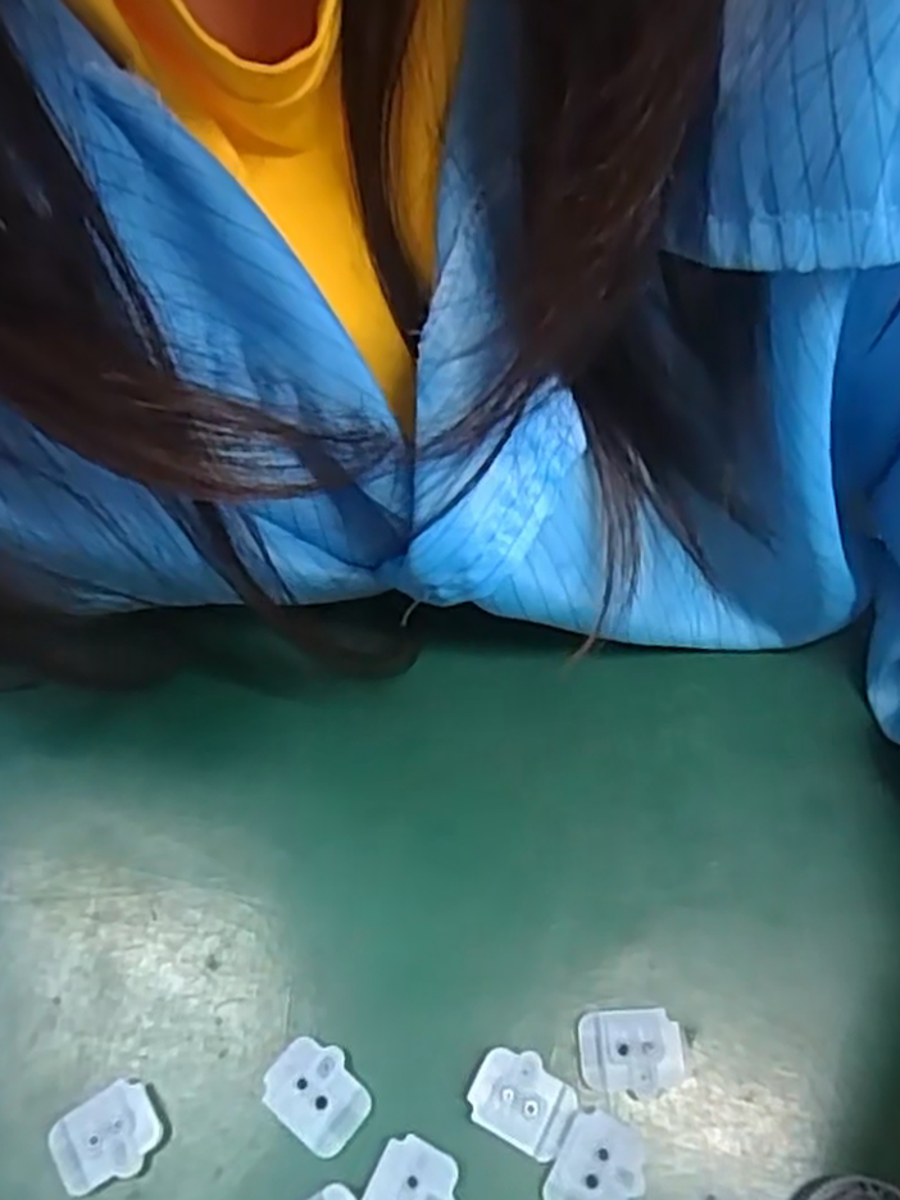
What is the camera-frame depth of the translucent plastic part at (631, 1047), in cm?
20.4
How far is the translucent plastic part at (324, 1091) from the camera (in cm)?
20.6
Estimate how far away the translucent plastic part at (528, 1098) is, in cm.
20.0
